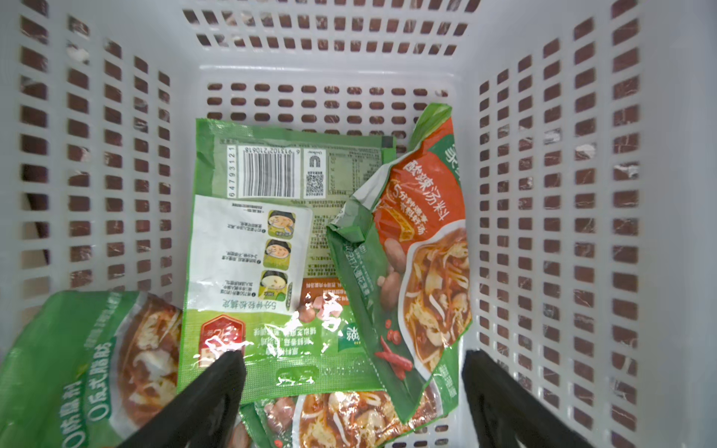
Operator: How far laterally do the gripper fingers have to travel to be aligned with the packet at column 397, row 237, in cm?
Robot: 2.6 right
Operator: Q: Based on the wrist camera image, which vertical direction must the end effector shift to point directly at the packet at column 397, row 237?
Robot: up
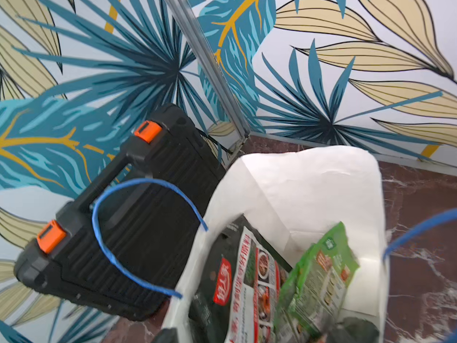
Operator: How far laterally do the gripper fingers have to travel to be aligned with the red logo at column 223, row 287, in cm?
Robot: 3.3 left
